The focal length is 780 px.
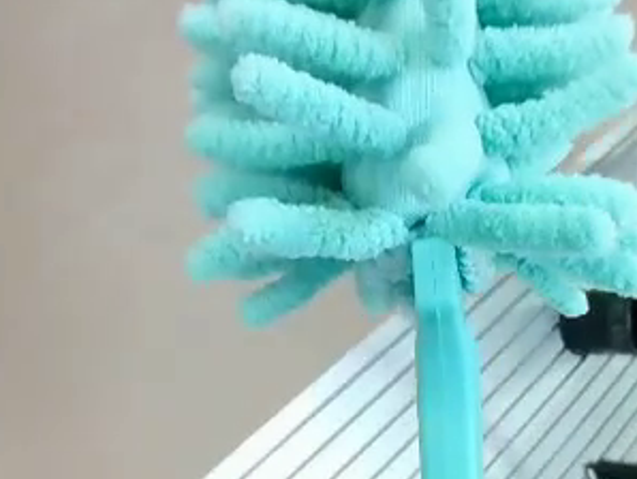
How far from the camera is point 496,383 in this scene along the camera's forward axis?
79.2cm

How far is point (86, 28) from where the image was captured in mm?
465

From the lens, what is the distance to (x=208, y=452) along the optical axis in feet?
1.555

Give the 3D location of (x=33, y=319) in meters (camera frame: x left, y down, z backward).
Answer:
(0.166, 0.042, -0.429)

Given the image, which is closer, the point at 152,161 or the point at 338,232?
the point at 338,232

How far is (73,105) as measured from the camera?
456 millimetres

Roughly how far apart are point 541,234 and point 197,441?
392 millimetres

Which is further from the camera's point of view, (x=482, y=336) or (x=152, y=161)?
(x=482, y=336)

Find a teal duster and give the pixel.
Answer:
(413, 73)

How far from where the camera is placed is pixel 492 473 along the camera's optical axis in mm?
776

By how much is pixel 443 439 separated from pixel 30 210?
1.239 feet

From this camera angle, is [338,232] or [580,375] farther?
[580,375]

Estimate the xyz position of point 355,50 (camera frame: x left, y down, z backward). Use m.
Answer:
(-0.006, -0.030, -0.121)

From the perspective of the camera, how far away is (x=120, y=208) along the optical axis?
465 millimetres

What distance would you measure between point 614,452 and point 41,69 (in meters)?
0.781

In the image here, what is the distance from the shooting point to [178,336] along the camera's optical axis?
1.555 ft

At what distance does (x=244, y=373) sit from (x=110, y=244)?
12.0 cm

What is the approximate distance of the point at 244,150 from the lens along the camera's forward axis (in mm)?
133
